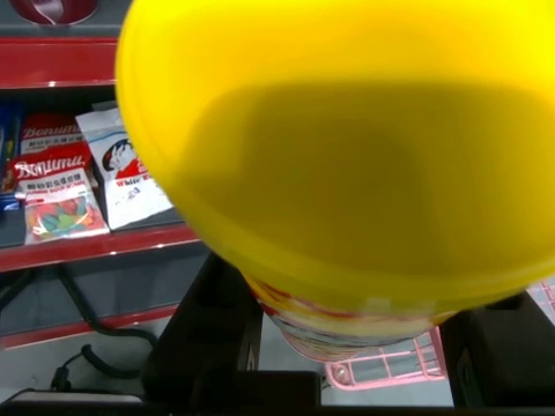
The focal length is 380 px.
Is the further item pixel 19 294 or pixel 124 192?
pixel 19 294

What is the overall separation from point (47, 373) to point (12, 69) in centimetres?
92.9

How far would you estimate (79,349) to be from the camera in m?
1.035

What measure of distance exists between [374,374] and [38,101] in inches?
41.23

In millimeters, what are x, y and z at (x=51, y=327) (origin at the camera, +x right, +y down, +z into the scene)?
(-564, 302, 1008)

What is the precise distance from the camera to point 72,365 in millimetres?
1021

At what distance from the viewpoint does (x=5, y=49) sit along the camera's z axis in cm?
33.0

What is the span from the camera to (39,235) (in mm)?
683

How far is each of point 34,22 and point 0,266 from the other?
0.519 meters

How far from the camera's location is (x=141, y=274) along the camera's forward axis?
1071mm

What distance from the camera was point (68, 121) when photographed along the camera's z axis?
0.768 metres

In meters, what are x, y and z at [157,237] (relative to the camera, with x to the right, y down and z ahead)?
(-0.219, 0.055, 0.724)

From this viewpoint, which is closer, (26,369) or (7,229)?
(7,229)

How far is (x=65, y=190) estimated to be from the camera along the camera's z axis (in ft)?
2.277

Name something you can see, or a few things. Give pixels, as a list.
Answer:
- broad yellow lid (394, 150)

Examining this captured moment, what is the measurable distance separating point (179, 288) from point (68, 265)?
11.68 inches

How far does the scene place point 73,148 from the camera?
2.355 ft
